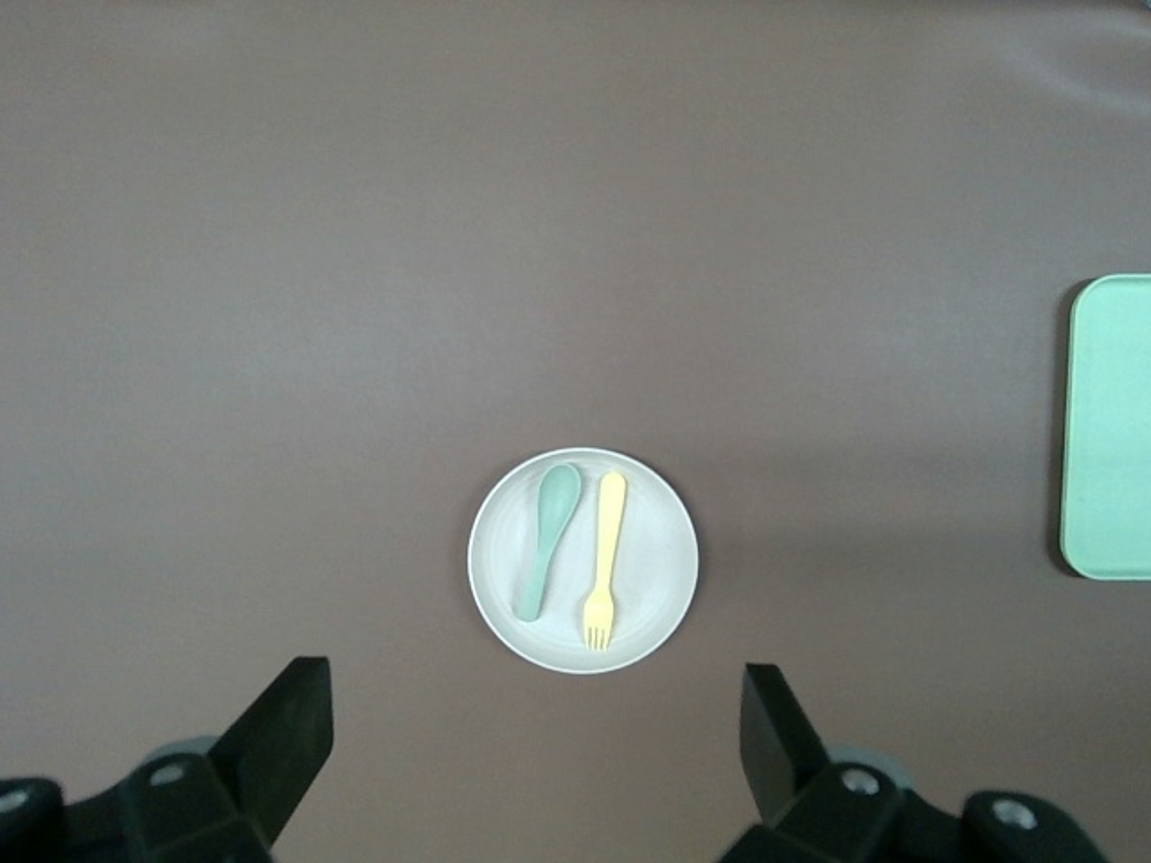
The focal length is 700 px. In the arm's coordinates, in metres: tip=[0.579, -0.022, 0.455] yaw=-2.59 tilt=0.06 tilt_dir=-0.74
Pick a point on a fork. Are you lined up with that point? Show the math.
Fork: at (614, 486)
Going straight down, the gripper lands at: (579, 496)
Gap right in the picture ≈ 0.029 m
Gap up in the picture ≈ 0.008 m
Picture right, in the arm's axes = (cos(yaw), sin(yaw)) = (cos(-2.59), sin(-2.59)) = (-0.852, -0.524)
Picture up, in the arm's axes = (-sin(yaw), cos(yaw)) = (0.524, -0.852)
Move = gap right × picture right + gap up × picture up = 0.029 × (-0.852, -0.524) + 0.008 × (0.524, -0.852) = (-0.021, -0.022) m
New position = tip + move = (0.579, -0.022) + (-0.021, -0.022) = (0.558, -0.044) m
Distance to move = √((-0.021)² + (-0.022)²) = 0.030 m
Lined up (within 0.02 m)? 0.030 ≥ 0.02, so no
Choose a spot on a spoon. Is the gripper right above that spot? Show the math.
Spoon: at (562, 484)
Going straight down, the gripper lands at: (579, 496)
Gap right in the picture ≈ -0.016 m
Gap up in the picture ≈ 0.011 m
Picture right, in the arm's axes = (cos(yaw), sin(yaw)) = (cos(-2.59), sin(-2.59)) = (-0.852, -0.524)
Picture up, in the arm's axes = (-sin(yaw), cos(yaw)) = (0.524, -0.852)
Move = gap right × picture right + gap up × picture up = -0.016 × (-0.852, -0.524) + 0.011 × (0.524, -0.852) = (0.019, -0.001) m
New position = tip + move = (0.579, -0.022) + (0.019, -0.001) = (0.598, -0.023) m
Distance to move = √(0.019² + (-0.001)²) = 0.019 m
Lined up (within 0.02 m)? 0.019 < 0.02, so yes
